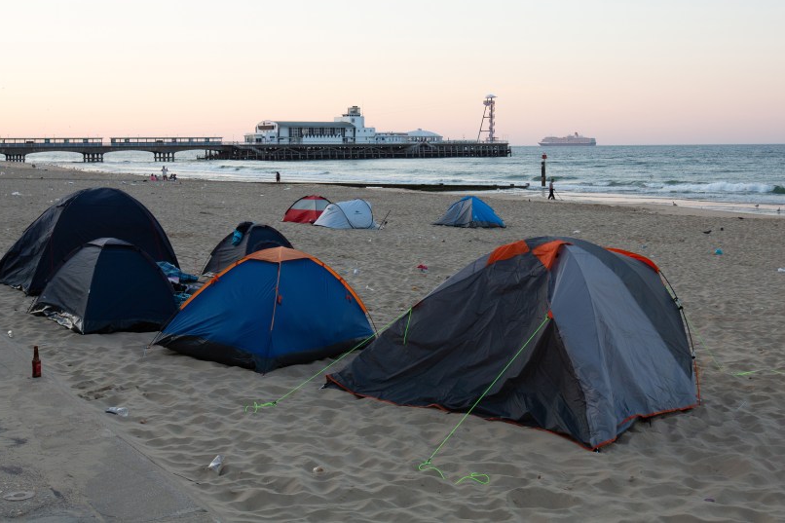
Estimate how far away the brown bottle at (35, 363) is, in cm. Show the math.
Edges: (36, 345), (37, 378)
Real span ≈ 30.9 cm
Apparent span = √((37 − 36)² + (378 − 345)²) = 33 px
Focal length ≈ 740 px
Distance from the camera = focal length × real span ÷ apparent span = 740 × 30.9 ÷ 33 = 692.9 cm
